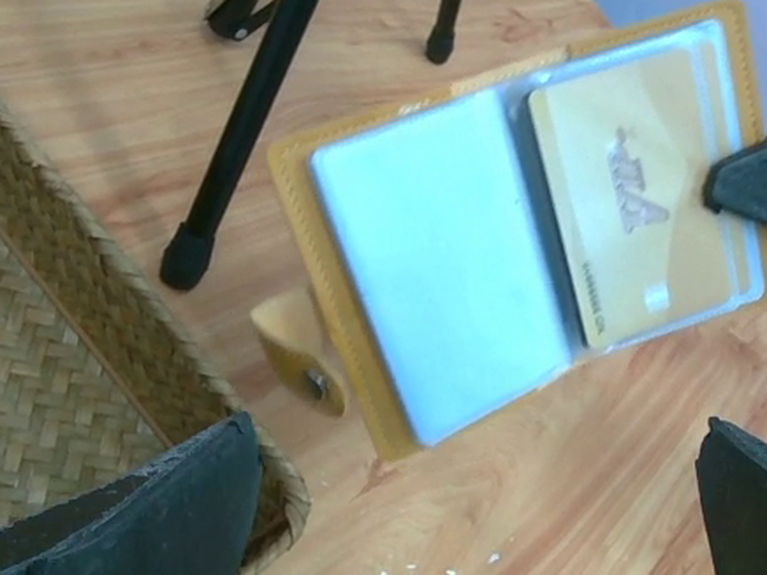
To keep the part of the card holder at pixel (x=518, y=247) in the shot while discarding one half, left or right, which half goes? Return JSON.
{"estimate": "left"}

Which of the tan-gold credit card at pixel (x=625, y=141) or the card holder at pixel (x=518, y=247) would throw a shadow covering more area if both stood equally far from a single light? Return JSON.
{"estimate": "the card holder"}

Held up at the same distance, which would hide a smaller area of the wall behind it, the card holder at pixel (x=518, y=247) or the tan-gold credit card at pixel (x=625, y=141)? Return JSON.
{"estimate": "the tan-gold credit card"}

